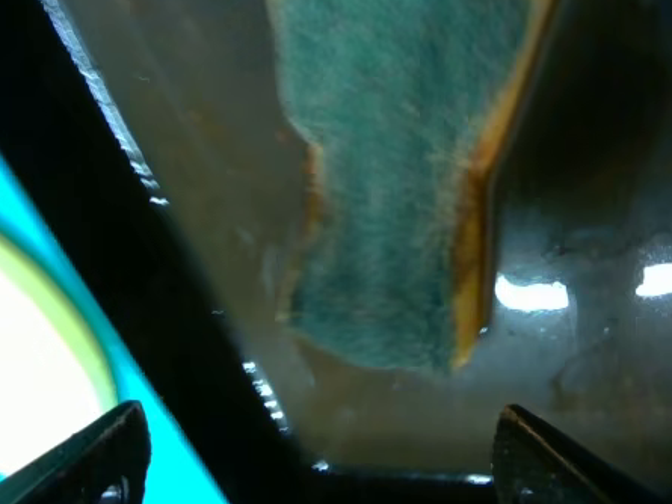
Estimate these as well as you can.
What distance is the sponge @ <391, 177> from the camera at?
Approximately 10 centimetres.

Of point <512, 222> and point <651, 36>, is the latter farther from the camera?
No.

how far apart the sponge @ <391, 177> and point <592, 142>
roughly 5 centimetres

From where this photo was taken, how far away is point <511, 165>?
It's about 12 centimetres away.

